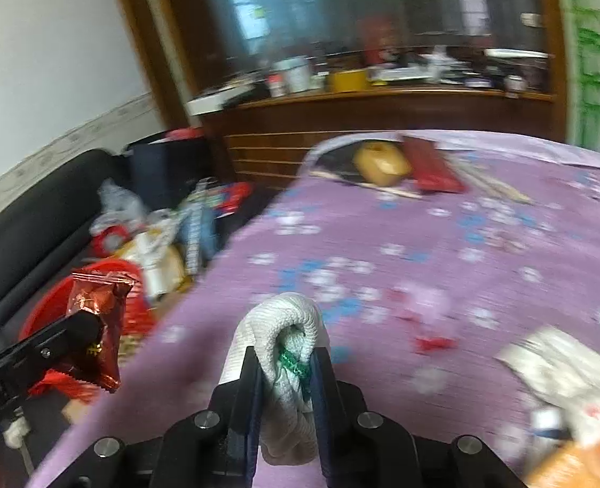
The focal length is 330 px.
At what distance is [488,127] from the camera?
0.680 m

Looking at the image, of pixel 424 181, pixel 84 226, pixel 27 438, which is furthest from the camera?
pixel 84 226

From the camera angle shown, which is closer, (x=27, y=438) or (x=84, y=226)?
(x=27, y=438)

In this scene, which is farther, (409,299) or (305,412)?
(409,299)

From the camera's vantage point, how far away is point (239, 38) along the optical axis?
1.114 m

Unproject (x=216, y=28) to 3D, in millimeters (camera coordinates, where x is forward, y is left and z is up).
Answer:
(1148, 335, 927)

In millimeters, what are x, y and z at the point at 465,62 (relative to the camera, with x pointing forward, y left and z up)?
(681, -432, 480)

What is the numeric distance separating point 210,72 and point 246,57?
0.162m

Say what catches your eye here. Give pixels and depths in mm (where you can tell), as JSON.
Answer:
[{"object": "red pouch", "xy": [432, 163], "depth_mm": 475}, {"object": "green band", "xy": [294, 364]}, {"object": "tape roll", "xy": [381, 161], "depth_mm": 472}]

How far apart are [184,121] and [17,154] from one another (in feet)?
2.635

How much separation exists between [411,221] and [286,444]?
13.75 inches

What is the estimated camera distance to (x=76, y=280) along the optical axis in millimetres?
181

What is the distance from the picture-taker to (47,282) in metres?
0.920

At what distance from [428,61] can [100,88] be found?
1420 mm

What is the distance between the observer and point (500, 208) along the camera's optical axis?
1.269ft

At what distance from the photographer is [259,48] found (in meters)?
1.088

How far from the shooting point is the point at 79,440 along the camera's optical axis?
8.60 inches

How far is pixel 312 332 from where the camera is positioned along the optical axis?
0.383ft
